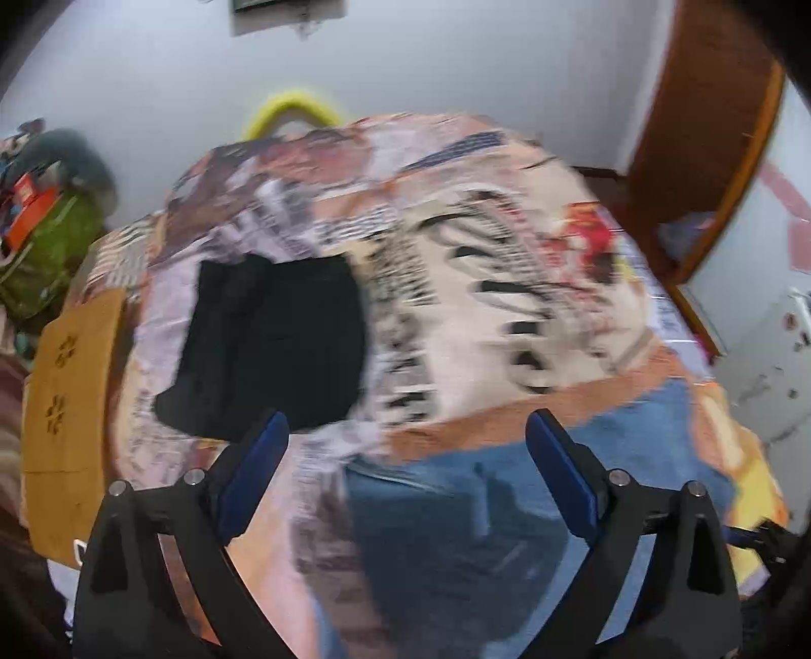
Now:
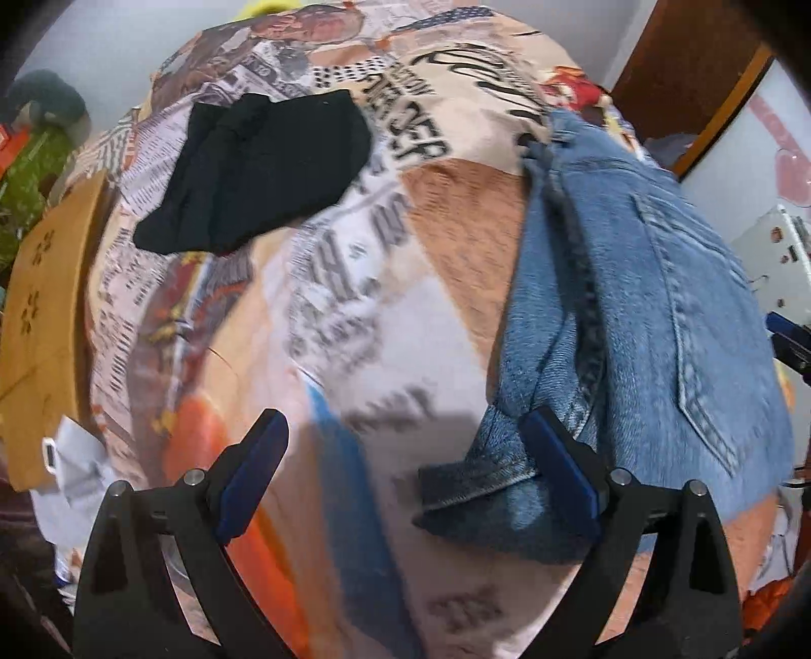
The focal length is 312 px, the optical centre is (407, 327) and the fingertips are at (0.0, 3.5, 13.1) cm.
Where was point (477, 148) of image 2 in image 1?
[466, 398]
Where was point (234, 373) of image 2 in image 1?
[247, 564]
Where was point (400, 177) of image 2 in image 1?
[387, 436]
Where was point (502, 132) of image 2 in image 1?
[496, 360]
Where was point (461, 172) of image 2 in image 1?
[445, 432]
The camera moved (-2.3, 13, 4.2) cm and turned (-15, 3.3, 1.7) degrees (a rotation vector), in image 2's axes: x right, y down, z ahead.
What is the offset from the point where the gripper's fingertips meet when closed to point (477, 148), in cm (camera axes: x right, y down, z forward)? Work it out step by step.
Match in image 1: (466, 398)
Lens distortion: too large to triangulate
Depth ≈ 20.9 cm
Right of the camera ≈ 5.4 cm
Down from the camera ≈ -13.9 cm
From the fingertips = (right, down, depth) − fingertips = (5.4, -13.9, 20.9) − (0.0, 3.5, 13.1) = (5.4, -17.4, 7.8) cm
Is that point where the fingertips would close? no
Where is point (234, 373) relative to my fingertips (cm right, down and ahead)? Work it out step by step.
Match in image 1: (247, 564)
Lens distortion: too large to triangulate
Depth ≈ 20.0 cm
Right of the camera ≈ -12.5 cm
Down from the camera ≈ 3.3 cm
From the fingertips = (right, down, depth) − fingertips = (-12.5, 3.3, 20.0) − (0.0, 3.5, 13.1) = (-12.5, -0.2, 6.9) cm
Is that point where the fingertips would close? no
